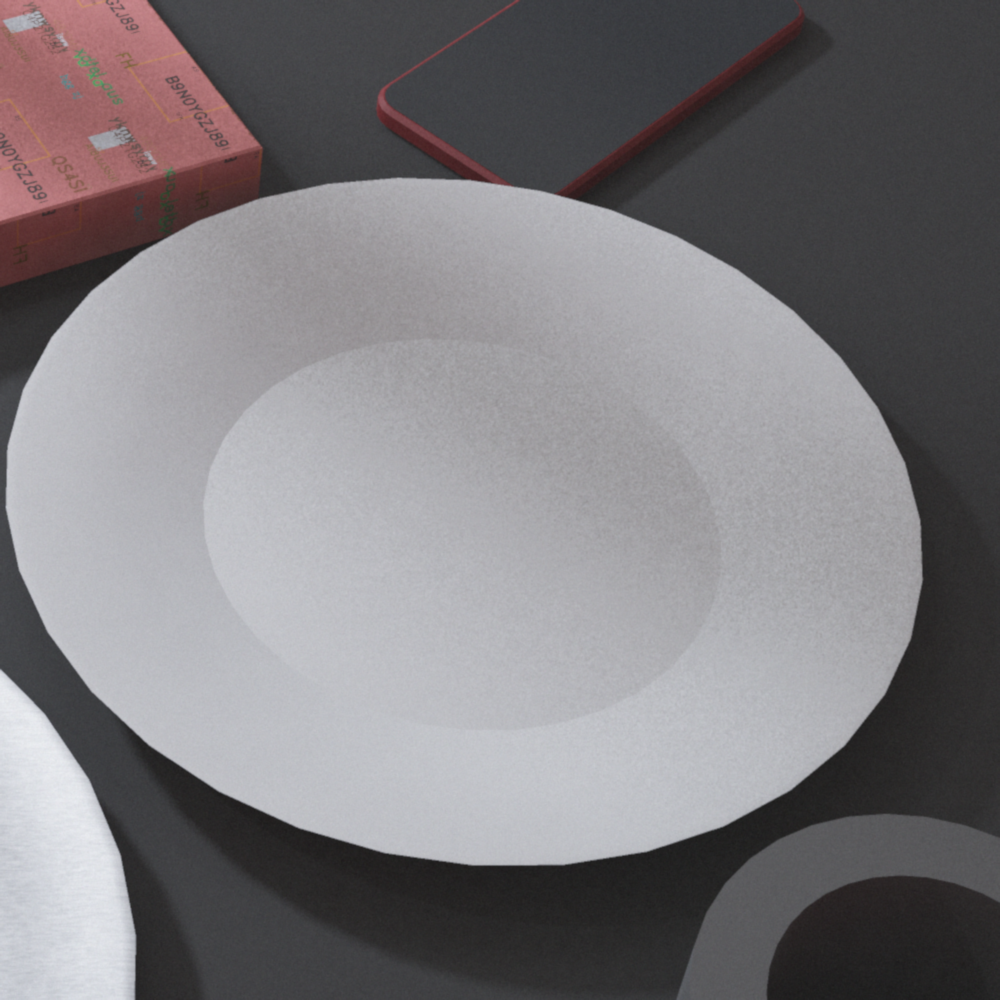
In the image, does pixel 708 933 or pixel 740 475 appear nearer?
pixel 708 933

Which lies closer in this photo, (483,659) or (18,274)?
(483,659)

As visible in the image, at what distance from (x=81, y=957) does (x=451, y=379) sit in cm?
22.9

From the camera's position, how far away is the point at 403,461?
0.780 m

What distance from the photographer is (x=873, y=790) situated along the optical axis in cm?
72.8

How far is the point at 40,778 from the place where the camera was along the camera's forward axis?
26.67 inches

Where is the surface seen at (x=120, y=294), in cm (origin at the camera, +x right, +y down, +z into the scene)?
(-10.8, -5.9, 78.9)

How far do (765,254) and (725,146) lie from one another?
0.168 feet

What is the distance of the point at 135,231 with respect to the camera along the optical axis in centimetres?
82.5

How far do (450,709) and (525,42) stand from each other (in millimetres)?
277

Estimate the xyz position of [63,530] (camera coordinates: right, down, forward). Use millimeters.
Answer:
(-115, 8, 730)

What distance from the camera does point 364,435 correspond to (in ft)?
2.575

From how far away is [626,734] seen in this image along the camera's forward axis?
2.363 ft

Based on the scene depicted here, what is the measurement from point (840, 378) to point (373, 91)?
19.2 cm

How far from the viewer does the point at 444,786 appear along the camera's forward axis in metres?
0.696

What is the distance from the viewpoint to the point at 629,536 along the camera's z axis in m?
0.772

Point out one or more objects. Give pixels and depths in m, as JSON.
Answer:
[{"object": "phone", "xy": [577, 84], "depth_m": 0.897}]

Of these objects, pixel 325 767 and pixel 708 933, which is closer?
pixel 708 933
